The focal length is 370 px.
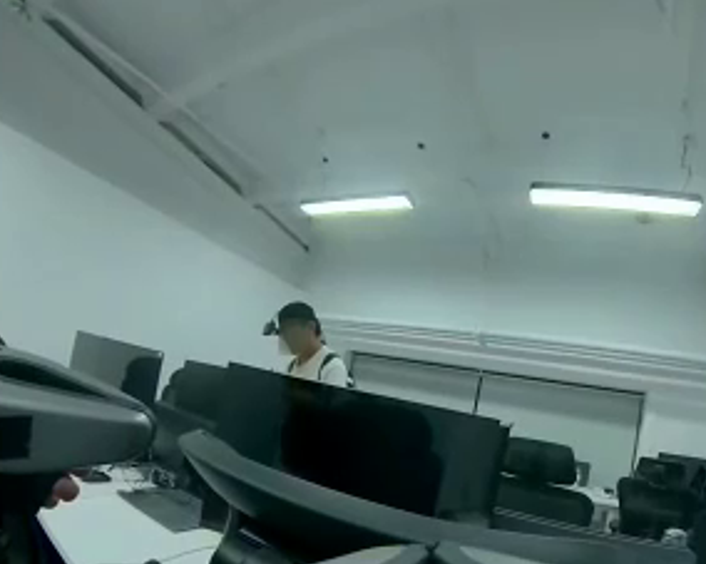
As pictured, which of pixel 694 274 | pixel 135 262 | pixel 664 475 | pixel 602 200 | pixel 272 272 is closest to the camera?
pixel 664 475

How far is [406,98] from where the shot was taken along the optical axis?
284.3 centimetres

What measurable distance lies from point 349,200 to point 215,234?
1791mm

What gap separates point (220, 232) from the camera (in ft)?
14.40

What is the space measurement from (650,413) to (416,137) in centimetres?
335.8

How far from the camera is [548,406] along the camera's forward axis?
3315 mm

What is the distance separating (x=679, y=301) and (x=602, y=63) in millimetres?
2258

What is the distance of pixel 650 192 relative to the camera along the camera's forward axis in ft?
6.54

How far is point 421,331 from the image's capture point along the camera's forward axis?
12.658 feet

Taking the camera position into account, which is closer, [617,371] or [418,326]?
[617,371]

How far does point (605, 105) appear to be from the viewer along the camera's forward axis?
2155mm

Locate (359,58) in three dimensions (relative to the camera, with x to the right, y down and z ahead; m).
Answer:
(-0.010, -1.606, 2.642)

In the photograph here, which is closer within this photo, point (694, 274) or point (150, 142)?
point (694, 274)

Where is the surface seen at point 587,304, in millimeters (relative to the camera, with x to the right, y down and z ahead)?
(2223, 141, 3145)

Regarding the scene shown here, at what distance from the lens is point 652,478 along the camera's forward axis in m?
1.61

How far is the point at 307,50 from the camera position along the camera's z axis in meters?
2.70

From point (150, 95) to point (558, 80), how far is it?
353.1 cm

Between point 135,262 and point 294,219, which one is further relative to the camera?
point 294,219

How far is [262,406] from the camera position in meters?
0.75

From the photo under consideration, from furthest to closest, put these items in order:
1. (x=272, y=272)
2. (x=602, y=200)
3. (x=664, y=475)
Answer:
(x=272, y=272)
(x=602, y=200)
(x=664, y=475)

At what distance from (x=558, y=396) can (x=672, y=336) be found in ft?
4.23

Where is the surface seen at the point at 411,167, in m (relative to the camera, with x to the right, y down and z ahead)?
(0.529, -1.107, 3.615)

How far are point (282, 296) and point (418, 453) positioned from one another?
14.659 ft
